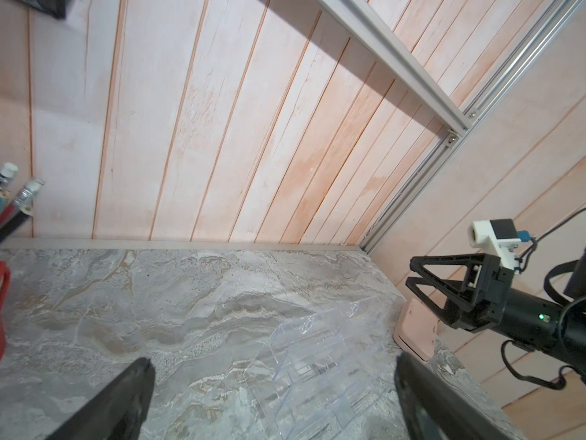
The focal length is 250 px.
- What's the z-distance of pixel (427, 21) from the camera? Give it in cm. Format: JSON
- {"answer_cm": 42.4}
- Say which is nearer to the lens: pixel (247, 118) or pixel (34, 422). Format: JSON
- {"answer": "pixel (34, 422)"}
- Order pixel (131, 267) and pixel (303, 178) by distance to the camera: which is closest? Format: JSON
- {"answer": "pixel (131, 267)"}
